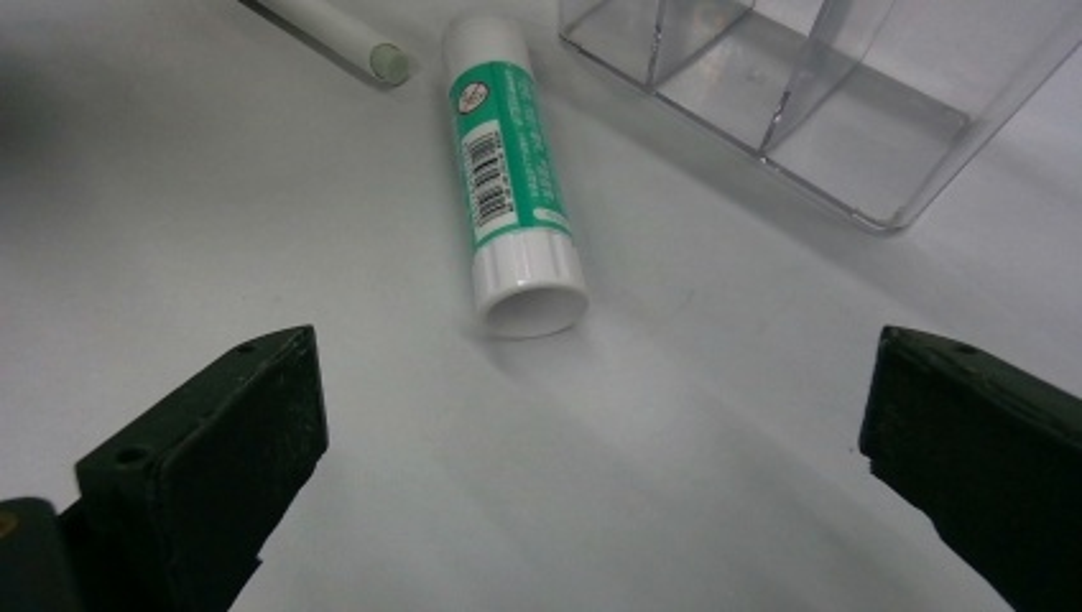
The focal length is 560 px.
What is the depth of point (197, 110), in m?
0.18
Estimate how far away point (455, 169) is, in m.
0.17
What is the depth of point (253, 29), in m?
0.20
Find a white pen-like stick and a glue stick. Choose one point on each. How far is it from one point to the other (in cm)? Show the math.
White pen-like stick: at (338, 31), depth ≈ 18.9 cm
Glue stick: at (511, 192), depth ≈ 12.8 cm
Gap across the image ≈ 9.2 cm
Depth gap = 18.9 − 12.8 = 6.1 cm
Straight-line distance = √(gap across the image² + depth gap²) = √(9.2² + 6.1²) = 11.0 cm
